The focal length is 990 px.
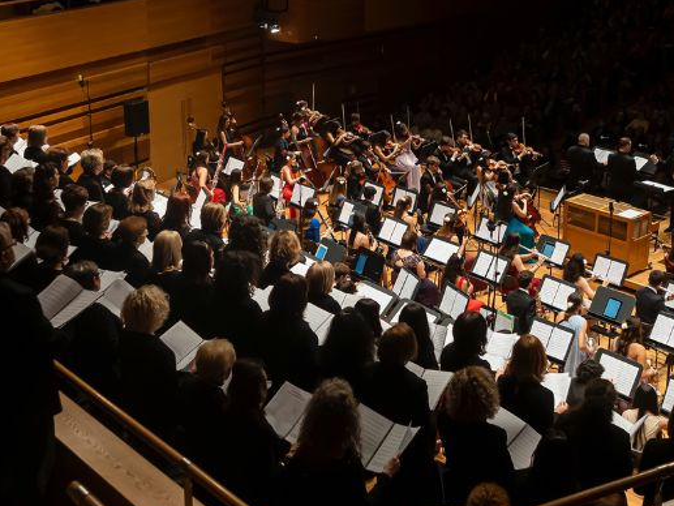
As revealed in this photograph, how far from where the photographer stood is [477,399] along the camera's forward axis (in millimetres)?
4343

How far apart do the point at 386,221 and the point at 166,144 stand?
7214mm

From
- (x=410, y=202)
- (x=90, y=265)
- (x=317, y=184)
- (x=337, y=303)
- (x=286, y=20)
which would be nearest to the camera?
(x=90, y=265)

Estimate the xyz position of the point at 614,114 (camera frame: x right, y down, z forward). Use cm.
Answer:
(482, -241, 1702)

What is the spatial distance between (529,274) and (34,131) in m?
4.62

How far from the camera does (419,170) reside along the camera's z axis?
13258mm

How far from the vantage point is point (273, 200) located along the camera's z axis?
446 inches

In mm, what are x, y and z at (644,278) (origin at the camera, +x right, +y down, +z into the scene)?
(3675, 303, 11721)

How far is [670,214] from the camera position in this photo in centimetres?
1342

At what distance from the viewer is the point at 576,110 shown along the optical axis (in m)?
17.3

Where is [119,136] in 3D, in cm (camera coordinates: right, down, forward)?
(-343, -184, 1571)

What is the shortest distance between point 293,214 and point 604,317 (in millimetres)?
4857

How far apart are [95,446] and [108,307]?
1010 mm

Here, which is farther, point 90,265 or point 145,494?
point 90,265

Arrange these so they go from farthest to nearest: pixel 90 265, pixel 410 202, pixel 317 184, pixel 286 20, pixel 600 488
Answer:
pixel 286 20, pixel 317 184, pixel 410 202, pixel 90 265, pixel 600 488

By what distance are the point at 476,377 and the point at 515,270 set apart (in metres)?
4.96

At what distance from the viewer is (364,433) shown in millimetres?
4598

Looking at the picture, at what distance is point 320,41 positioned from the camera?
60.4 ft

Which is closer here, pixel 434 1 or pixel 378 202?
pixel 378 202

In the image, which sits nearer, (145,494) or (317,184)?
(145,494)

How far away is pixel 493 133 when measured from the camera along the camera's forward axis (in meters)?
16.7

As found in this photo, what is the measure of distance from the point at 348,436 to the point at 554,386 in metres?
2.81

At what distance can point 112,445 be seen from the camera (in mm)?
4464
